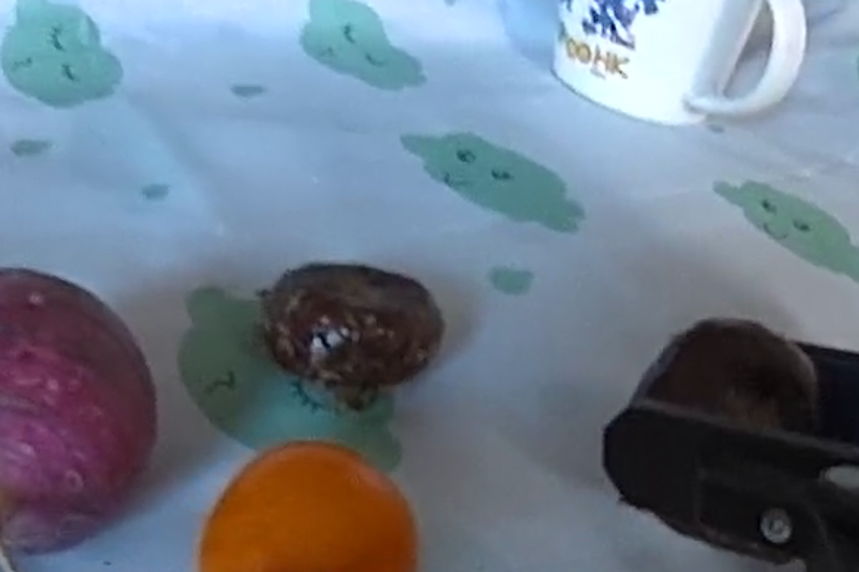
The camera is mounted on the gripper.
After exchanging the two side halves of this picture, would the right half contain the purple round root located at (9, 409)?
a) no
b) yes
b
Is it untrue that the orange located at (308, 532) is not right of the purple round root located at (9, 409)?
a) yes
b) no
a
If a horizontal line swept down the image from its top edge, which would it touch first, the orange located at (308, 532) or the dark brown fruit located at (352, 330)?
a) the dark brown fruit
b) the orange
a
